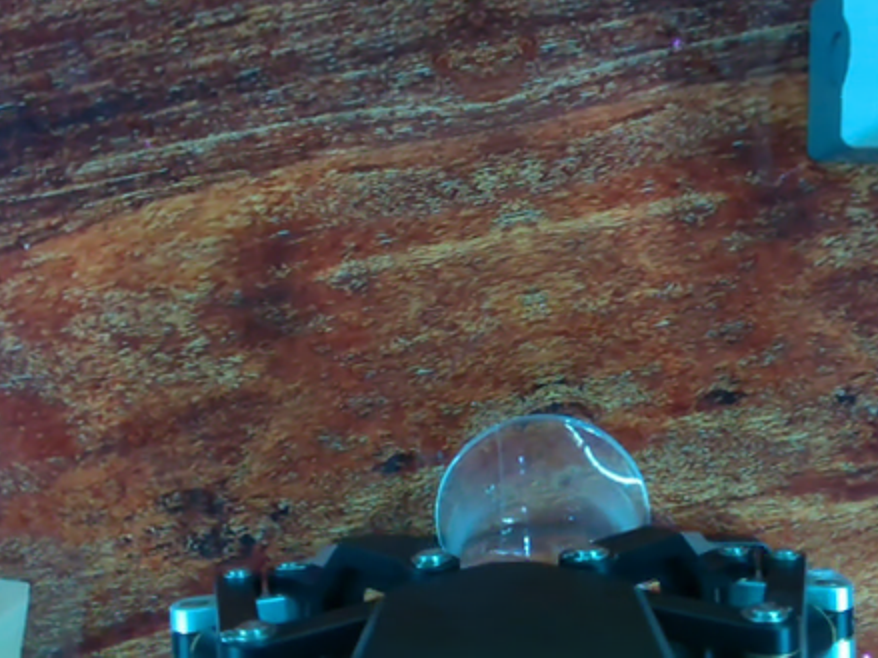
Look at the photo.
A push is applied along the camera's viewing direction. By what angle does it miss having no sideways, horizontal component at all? 4 deg
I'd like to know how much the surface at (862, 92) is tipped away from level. 89 deg
